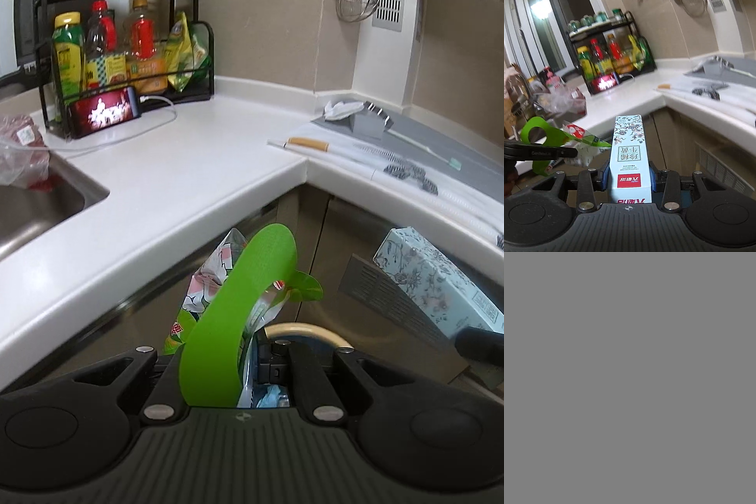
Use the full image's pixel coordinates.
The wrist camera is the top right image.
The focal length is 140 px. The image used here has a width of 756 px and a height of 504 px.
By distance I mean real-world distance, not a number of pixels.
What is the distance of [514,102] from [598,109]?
0.556 meters

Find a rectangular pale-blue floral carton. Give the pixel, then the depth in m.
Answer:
(629, 147), 0.148 m

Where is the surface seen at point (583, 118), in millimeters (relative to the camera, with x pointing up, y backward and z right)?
(24, -471, -156)

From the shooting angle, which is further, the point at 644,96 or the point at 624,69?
the point at 624,69

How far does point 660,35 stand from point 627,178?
2.397 feet

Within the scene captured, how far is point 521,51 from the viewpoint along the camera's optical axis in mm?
768

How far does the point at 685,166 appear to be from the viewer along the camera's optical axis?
535 mm

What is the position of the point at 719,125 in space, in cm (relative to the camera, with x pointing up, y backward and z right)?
(0.2, -23.6, 16.9)

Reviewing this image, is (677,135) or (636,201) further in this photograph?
(677,135)

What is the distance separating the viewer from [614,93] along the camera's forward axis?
2.052 ft

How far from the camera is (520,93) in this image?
640mm

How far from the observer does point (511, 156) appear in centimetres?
12.9

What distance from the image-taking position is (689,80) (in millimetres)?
400

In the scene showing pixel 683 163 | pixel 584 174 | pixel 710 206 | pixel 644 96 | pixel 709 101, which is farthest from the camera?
pixel 683 163

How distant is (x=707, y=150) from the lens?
1.132 feet

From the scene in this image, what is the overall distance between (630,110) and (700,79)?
0.236 metres

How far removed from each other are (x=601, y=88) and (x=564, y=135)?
0.552 metres

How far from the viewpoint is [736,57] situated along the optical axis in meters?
0.472
